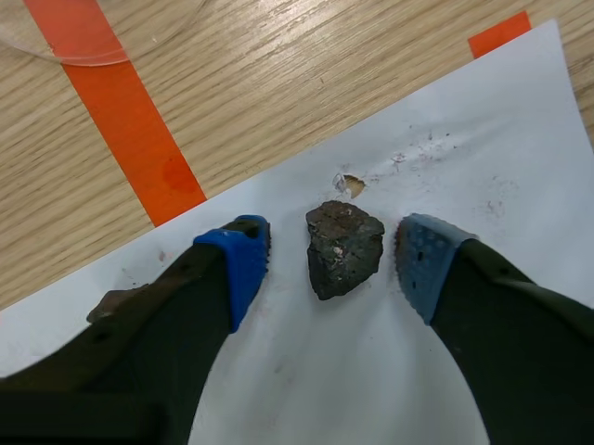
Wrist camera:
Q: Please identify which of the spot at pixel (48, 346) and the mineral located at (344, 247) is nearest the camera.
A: mineral located at (344, 247)
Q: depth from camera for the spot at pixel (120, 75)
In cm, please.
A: 12
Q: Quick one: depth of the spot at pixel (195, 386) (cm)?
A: 10
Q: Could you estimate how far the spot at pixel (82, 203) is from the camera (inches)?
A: 5
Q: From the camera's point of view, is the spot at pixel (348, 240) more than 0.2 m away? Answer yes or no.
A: No.
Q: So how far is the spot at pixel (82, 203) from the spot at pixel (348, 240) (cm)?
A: 9
